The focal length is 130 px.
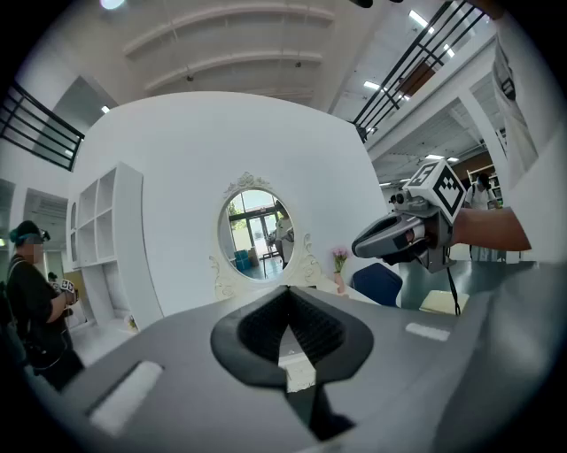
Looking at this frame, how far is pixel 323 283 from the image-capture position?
747 millimetres

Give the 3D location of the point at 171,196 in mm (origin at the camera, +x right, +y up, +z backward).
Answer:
(-764, 174, -728)

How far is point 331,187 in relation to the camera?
0.89 m

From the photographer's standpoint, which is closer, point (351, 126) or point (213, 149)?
point (213, 149)

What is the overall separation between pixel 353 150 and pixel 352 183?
0.32 metres

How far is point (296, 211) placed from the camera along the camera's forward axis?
2.673 feet

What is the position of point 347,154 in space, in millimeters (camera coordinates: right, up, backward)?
(503, 555, -956)

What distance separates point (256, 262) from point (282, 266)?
164mm

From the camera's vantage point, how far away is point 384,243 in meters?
0.16

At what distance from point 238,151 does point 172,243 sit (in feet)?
2.46

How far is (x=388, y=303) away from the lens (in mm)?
740

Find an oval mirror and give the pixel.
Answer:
[258,234]

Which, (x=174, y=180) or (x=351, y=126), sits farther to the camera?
(x=351, y=126)

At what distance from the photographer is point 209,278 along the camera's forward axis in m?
0.71

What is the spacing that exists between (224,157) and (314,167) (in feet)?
2.00

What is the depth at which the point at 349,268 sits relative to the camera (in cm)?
85.2

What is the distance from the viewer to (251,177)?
0.78 meters

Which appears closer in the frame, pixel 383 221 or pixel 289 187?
pixel 383 221
